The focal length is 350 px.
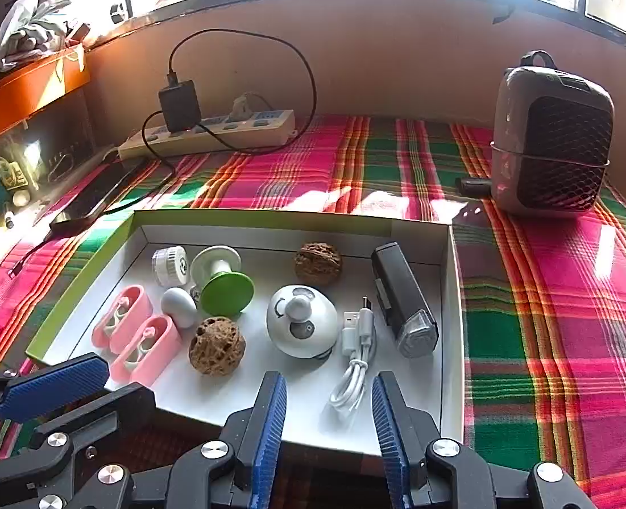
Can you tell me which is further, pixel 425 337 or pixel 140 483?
pixel 425 337

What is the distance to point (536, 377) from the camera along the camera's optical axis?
156 millimetres

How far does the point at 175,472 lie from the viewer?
6.4 cm

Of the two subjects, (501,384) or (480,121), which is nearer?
(501,384)

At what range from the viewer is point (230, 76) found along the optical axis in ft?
1.579

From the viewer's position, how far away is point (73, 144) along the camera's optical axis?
49.1cm

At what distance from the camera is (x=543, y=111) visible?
0.678ft

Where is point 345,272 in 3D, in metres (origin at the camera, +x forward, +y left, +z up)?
(0.231, -0.022, -0.012)

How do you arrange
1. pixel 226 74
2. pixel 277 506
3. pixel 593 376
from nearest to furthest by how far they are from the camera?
pixel 277 506 → pixel 593 376 → pixel 226 74

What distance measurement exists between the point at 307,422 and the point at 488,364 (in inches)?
4.08

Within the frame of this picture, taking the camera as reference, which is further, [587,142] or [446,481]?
[587,142]

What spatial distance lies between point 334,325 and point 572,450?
0.150 m

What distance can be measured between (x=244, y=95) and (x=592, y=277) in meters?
0.460

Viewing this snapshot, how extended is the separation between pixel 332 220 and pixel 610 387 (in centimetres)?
21.0

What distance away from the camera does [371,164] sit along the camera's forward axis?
359mm

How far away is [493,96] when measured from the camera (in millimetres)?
423

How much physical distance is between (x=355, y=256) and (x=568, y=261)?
17.6 cm

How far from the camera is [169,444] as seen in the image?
0.490 feet

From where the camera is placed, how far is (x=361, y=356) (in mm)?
175

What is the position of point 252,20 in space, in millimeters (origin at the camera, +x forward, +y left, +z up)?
(421, 89, 343)

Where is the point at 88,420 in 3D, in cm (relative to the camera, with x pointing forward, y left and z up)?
(9.2, 7.8, -5.4)

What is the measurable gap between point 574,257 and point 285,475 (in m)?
0.267

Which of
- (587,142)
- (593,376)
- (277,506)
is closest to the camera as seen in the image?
(277,506)
